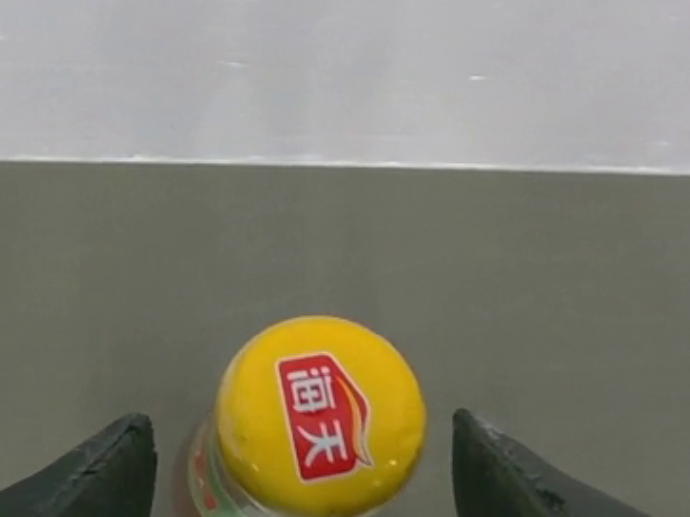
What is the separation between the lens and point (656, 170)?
1.242 feet

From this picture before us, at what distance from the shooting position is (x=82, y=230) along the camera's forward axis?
0.313 meters

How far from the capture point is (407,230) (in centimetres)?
34.2

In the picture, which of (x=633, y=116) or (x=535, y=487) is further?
(x=633, y=116)

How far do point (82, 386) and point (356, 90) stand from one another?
16.0 cm

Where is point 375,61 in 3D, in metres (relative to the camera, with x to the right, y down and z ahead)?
(0.011, -0.073, 0.287)

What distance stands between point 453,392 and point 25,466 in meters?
0.176

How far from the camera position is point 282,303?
318mm

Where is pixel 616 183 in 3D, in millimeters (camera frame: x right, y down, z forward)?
(131, -35, 373)

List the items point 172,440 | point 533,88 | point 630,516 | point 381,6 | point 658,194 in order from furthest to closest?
point 658,194 > point 533,88 > point 172,440 > point 381,6 > point 630,516

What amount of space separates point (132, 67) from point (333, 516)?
0.215 metres

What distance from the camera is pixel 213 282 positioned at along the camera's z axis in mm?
315

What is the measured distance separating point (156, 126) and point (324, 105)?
0.070 meters

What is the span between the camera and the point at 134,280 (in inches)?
12.17

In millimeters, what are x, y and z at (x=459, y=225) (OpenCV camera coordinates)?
(52, -15, 348)

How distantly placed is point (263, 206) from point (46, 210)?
0.094m

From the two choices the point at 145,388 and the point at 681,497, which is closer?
the point at 145,388

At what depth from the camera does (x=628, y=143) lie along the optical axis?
0.355 metres

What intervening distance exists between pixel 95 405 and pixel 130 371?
0.063 ft

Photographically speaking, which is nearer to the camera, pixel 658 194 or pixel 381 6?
pixel 381 6

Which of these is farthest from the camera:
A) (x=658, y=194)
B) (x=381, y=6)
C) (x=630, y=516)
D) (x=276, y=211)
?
(x=658, y=194)

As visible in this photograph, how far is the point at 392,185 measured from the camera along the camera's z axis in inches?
13.78

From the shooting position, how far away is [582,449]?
1.041ft
